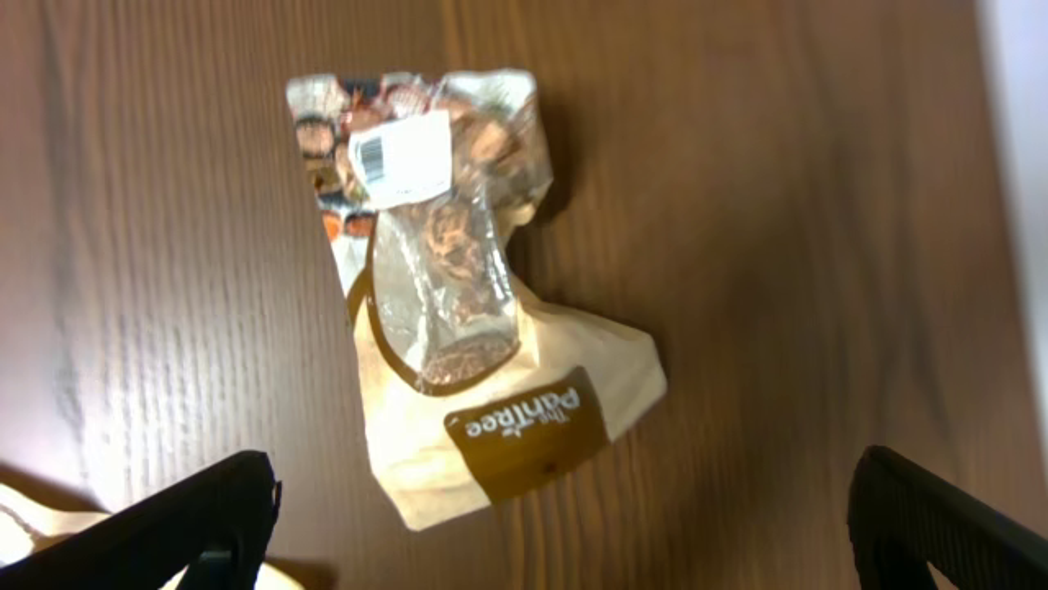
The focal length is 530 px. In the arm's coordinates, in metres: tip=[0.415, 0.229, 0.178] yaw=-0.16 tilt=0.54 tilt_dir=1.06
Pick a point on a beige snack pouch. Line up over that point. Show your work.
Beige snack pouch: pixel (511, 382)
Where the gripper would land: (458, 387)
Error right in the picture ≈ 0.023 m
Error up in the picture ≈ 0.002 m
Picture right, in the arm's axes = (cos(yaw), sin(yaw)) = (cos(-0.16), sin(-0.16)) = (0.987, -0.159)
Picture up, in the arm's axes = (-sin(yaw), cos(yaw)) = (0.159, 0.987)
Move = error right × picture right + error up × picture up = 0.023 × (0.987, -0.159) + 0.002 × (0.159, 0.987) = (0.023, -0.002) m
New position = tip + move = (0.415, 0.229) + (0.023, -0.002) = (0.438, 0.227) m
Length of the move = √(0.023² + (-0.002)²) = 0.023 m
Already lined up (within 0.02 m)? 0.023 ≥ 0.02, so no
